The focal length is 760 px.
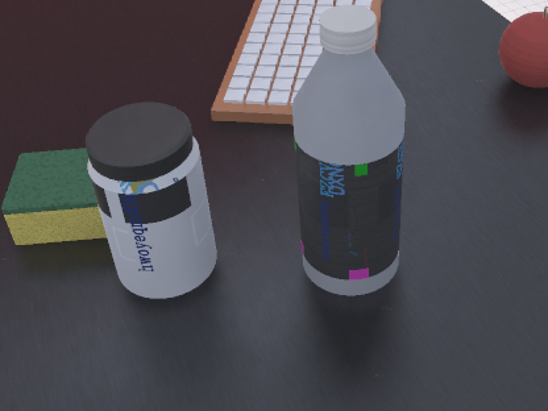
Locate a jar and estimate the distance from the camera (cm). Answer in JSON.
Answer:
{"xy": [152, 198], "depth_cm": 43.9}

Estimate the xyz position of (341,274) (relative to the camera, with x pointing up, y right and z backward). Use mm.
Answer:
(-43, 43, -482)

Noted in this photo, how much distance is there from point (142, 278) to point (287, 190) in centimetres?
13.9

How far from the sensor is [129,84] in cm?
69.4

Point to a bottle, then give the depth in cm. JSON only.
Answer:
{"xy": [349, 158], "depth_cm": 41.7}

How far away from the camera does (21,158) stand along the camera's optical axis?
0.564 meters

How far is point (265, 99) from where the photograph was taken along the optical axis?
2.082 feet

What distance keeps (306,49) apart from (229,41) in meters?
0.092

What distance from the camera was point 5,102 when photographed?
68.7 centimetres

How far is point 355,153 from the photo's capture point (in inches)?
16.31

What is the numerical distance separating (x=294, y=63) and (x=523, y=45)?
19.6cm

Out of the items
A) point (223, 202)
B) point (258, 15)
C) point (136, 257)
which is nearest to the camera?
point (136, 257)

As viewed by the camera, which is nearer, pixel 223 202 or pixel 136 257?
pixel 136 257

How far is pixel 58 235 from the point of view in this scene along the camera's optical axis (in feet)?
1.782

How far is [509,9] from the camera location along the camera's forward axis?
6.447 ft

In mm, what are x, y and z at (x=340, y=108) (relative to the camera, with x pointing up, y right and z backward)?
(52, 36, -404)

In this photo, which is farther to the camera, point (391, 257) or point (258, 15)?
point (258, 15)

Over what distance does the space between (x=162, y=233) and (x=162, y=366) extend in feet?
0.260

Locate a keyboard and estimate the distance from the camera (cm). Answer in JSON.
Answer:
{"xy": [293, 21], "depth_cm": 72.6}

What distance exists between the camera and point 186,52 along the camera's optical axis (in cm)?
73.1
